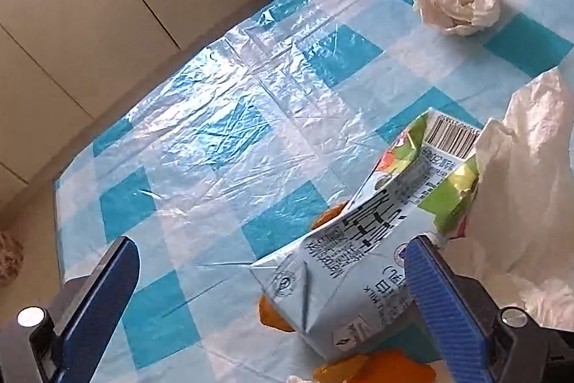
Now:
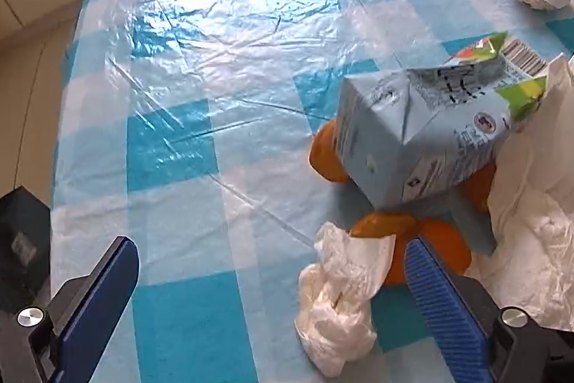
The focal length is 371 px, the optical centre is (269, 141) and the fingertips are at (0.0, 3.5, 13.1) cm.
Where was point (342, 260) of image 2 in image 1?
out of view
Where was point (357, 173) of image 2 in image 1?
[300, 333]
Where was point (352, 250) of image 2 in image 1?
out of view
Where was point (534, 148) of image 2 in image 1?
[482, 240]
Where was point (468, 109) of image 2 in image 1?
[385, 247]
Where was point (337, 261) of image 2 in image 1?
out of view
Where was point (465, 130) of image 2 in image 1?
[381, 278]
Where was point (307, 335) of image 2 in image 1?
out of view
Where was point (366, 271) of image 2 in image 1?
out of view
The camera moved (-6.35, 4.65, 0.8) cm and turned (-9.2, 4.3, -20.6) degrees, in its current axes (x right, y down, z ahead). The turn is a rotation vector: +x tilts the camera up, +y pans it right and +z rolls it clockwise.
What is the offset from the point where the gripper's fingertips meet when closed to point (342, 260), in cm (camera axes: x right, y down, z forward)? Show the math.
In image 1: out of view, so can't triangulate
Depth ≈ 14.0 cm
Right of the camera ≈ 2.9 cm
Down from the camera ≈ 4.8 cm
From the fingertips = (right, down, depth) - fingertips = (2.9, 4.8, 14.0) - (0.0, 3.5, 13.1) = (2.9, 1.3, 0.9) cm
If I closed now, would that point be between the fingertips? maybe
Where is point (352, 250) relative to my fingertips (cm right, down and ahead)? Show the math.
In image 1: out of view, so can't triangulate
Depth ≈ 14.5 cm
Right of the camera ≈ 3.4 cm
Down from the camera ≈ 4.5 cm
From the fingertips = (right, down, depth) - fingertips = (3.4, 4.5, 14.5) - (0.0, 3.5, 13.1) = (3.4, 1.0, 1.4) cm
If I closed now, would that point be between the fingertips? maybe
